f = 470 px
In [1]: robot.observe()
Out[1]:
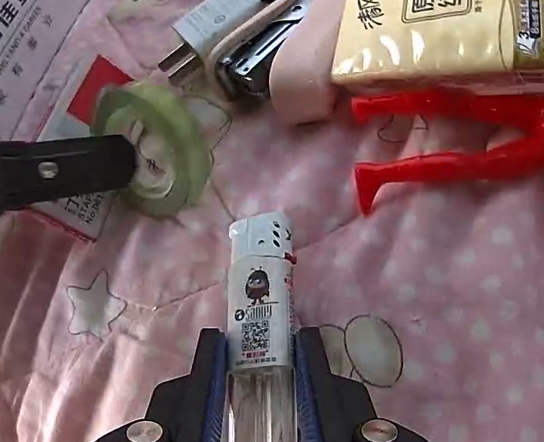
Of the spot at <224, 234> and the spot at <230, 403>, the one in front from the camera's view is the spot at <230, 403>.
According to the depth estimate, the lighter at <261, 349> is 11.6 cm from the camera.
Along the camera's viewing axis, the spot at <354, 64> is 13.6 cm out.
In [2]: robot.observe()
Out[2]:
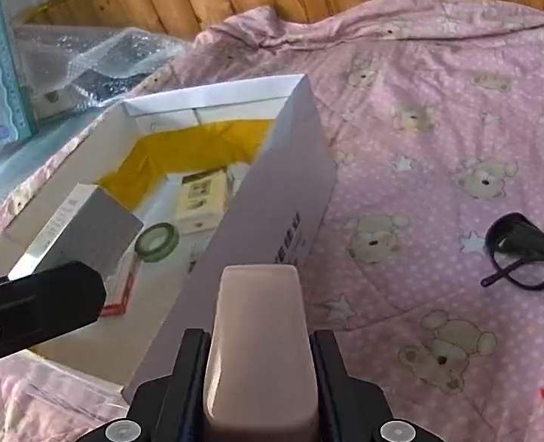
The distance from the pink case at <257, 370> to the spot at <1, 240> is 35.7 cm.
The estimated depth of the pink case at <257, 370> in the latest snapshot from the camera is 9.2 cm.
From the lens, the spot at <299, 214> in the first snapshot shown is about 14.5 cm away.
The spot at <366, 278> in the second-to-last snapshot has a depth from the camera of 12.6 cm.
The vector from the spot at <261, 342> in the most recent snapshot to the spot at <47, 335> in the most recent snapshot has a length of 6.0 cm.
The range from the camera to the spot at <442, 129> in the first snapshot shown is 13.6 cm.
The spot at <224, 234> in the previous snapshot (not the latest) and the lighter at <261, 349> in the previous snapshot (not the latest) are 4.8 cm apart.
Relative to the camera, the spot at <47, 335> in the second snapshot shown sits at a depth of 11.3 cm.
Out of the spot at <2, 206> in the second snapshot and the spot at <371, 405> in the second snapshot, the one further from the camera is the spot at <2, 206> in the second snapshot.
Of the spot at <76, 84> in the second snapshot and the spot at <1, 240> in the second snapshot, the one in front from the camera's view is the spot at <1, 240> in the second snapshot.
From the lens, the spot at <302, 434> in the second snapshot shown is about 8.1 cm away.
